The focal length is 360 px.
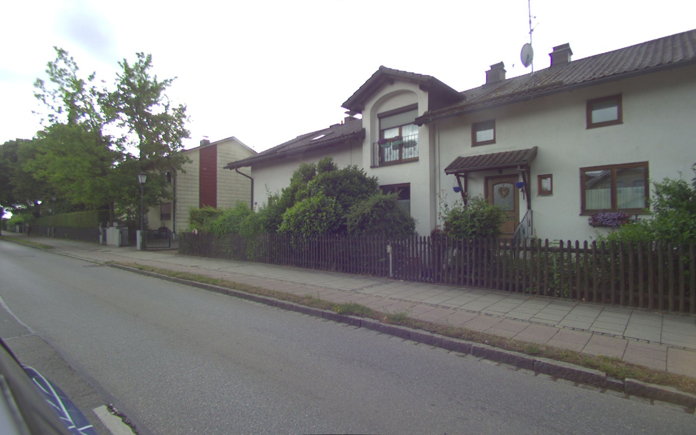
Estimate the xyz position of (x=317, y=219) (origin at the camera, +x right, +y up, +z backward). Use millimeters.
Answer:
(-772, -99, -10921)

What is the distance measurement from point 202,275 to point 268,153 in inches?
413

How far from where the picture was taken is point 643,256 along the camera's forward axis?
18.3 feet

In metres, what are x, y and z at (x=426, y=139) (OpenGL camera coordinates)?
(2.92, 2.62, -12.62)

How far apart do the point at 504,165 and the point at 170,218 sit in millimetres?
25680

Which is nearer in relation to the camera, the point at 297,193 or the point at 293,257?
the point at 293,257

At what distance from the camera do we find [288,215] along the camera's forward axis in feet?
37.5

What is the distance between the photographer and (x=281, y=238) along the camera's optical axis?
487 inches

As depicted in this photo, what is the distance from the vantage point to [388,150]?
47.2ft

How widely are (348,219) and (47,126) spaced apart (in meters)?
26.0

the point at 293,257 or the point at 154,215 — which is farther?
the point at 154,215

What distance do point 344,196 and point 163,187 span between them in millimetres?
18858

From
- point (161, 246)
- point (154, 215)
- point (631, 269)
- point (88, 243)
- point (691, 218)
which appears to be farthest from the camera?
point (154, 215)

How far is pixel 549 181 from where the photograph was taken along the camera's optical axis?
38.8ft

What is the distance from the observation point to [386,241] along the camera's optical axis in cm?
884

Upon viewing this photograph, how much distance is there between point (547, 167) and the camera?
1039 cm

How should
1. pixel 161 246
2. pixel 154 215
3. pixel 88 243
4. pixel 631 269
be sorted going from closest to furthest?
pixel 631 269, pixel 161 246, pixel 88 243, pixel 154 215

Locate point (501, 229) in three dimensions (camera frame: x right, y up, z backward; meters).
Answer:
(3.22, -0.26, -7.30)

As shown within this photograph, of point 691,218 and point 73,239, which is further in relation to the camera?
point 73,239

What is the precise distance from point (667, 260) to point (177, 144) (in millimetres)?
25740

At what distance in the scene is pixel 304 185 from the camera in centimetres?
1231

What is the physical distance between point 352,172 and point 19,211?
2007 inches

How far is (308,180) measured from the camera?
13.5 m
